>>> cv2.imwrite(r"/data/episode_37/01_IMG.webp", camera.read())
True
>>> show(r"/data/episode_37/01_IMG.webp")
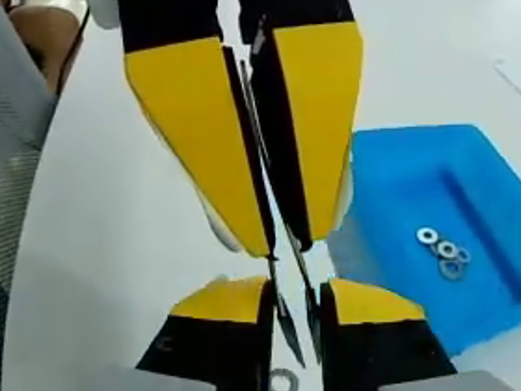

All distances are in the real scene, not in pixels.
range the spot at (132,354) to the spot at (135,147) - 17.5 cm
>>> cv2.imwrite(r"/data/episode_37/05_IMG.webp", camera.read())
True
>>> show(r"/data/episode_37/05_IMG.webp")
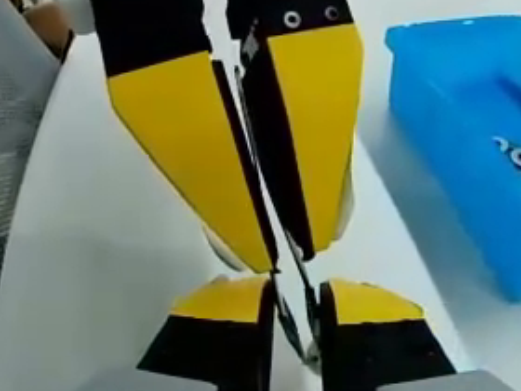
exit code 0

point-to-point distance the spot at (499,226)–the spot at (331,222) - 11.0 cm
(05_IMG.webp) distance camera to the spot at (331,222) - 8.3 cm
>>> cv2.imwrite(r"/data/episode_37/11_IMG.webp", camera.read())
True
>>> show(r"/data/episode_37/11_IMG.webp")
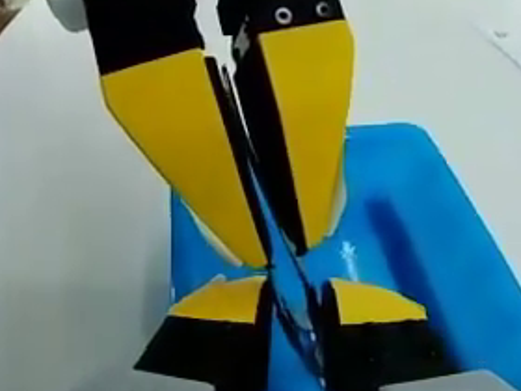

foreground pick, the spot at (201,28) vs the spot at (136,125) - The spot at (136,125)
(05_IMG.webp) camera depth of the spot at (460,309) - 15.4 cm
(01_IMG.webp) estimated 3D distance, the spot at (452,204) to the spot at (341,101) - 26.3 cm
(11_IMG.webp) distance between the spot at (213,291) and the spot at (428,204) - 12.1 cm
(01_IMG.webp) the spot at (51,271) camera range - 23.4 cm
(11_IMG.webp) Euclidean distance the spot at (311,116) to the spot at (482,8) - 51.8 cm
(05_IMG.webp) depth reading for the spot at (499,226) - 14.9 cm
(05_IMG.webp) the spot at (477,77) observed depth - 24.1 cm
